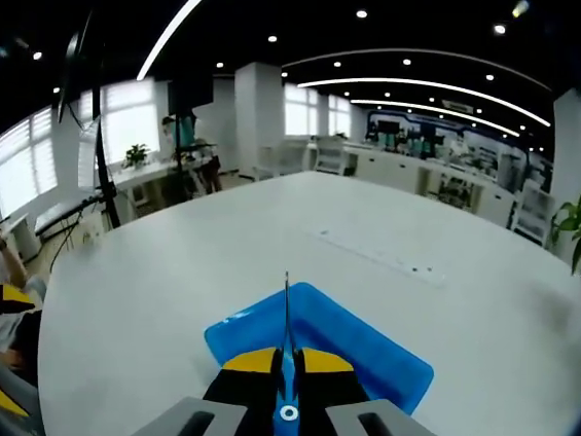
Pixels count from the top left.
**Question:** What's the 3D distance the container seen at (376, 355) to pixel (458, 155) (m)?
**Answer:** 4.97 meters.

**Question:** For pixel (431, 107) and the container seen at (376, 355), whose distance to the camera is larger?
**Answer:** Pixel (431, 107).

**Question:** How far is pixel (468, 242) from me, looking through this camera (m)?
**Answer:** 0.42 meters.

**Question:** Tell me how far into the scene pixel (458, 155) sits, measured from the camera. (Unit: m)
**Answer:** 3.43 meters.

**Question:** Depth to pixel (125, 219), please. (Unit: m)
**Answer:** 1.59 meters.

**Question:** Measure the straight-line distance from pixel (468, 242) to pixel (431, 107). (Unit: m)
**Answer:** 5.64 meters.

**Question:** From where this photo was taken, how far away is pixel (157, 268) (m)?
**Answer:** 0.33 meters.

